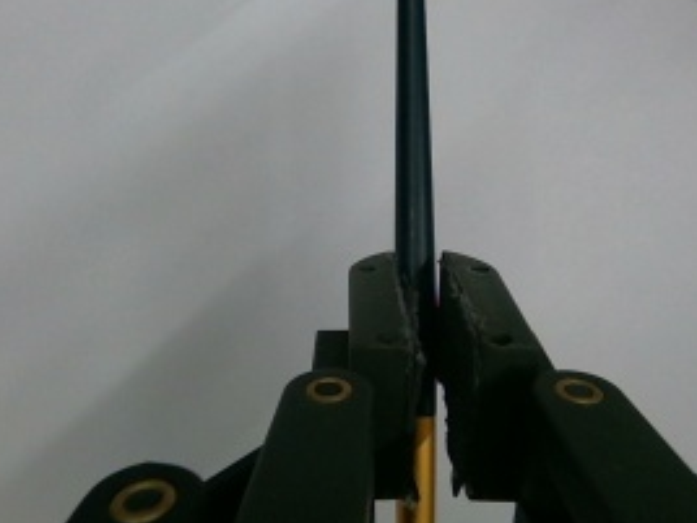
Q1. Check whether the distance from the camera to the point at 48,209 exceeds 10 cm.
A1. Yep.

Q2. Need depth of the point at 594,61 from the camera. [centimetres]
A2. Approx. 21.2 cm.

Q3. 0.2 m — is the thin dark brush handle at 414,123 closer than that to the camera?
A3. Yep.

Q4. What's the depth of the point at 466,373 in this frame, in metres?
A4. Approx. 0.078 m.

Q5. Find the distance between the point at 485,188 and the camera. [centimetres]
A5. Approx. 19.2 cm.

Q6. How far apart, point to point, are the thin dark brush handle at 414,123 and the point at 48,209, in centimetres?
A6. Approx. 13.5 cm.

